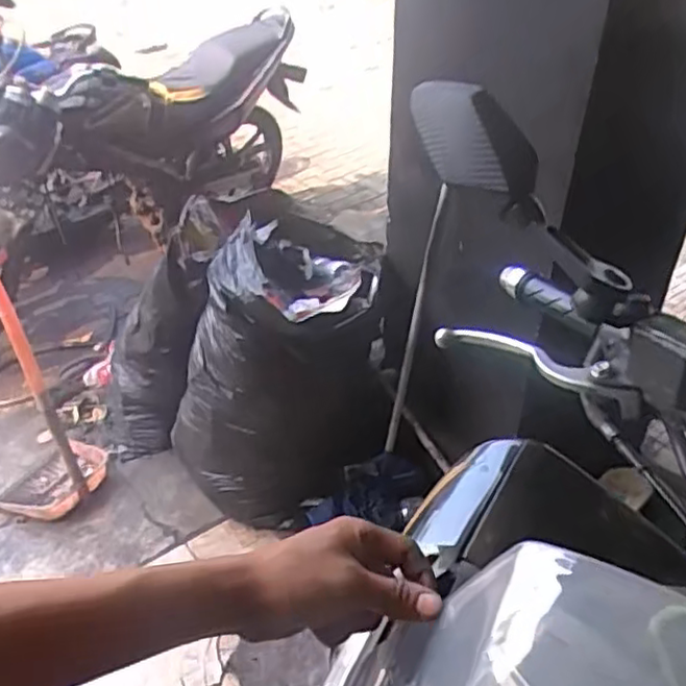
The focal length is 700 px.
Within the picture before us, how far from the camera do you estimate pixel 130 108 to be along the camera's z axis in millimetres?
2310

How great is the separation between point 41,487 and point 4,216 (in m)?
0.995

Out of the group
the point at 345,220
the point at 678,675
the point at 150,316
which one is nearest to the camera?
the point at 678,675

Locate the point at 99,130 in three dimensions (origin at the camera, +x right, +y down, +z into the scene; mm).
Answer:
(-880, -767, 2481)

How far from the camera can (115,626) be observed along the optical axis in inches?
15.69

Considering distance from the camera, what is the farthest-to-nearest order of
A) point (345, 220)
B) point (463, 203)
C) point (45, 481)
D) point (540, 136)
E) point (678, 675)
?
1. point (345, 220)
2. point (45, 481)
3. point (463, 203)
4. point (540, 136)
5. point (678, 675)

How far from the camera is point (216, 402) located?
1.589 m

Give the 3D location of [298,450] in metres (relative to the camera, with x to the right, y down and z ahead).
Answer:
(-0.103, 0.251, 1.620)

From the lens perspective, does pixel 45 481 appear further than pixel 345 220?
No

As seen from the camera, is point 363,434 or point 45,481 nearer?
point 363,434

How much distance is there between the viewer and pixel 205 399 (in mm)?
1602

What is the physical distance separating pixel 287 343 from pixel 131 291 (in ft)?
5.300

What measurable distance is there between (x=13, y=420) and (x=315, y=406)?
1.144 m

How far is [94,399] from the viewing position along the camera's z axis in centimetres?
223.6

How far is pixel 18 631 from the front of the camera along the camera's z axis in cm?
37.4

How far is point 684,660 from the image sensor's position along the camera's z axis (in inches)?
15.39

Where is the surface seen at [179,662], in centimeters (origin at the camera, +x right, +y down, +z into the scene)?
(-33.5, 65.5, 142.5)

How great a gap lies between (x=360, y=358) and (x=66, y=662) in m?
1.150

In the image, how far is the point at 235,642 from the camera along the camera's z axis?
56.99 inches

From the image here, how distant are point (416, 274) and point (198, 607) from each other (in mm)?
1100

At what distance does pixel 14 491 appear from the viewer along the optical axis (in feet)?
6.182

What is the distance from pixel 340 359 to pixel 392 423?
0.225m

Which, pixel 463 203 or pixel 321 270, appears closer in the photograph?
pixel 463 203
